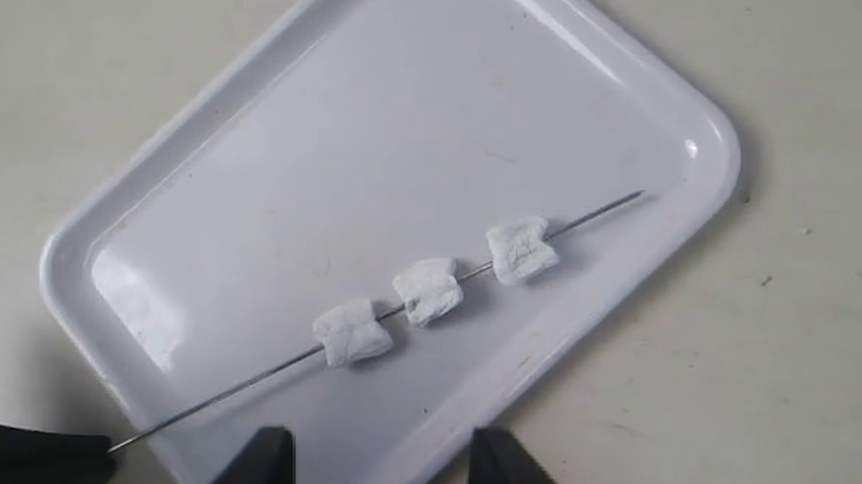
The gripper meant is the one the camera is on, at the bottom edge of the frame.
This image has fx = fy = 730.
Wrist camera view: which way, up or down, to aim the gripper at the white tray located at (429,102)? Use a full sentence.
For the fingers to point right at the white tray, the wrist-cam view says move up.
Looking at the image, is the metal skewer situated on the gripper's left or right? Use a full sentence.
To line up with the metal skewer, the gripper must shift left.
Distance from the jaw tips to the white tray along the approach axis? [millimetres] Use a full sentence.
The forward offset of the white tray from the gripper's fingertips along the approach axis is 225 mm.
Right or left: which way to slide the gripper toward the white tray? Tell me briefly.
The white tray lies to the gripper's right.
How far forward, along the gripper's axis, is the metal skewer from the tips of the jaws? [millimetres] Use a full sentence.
In the gripper's forward direction, the gap from the tips to the metal skewer measures 177 mm.
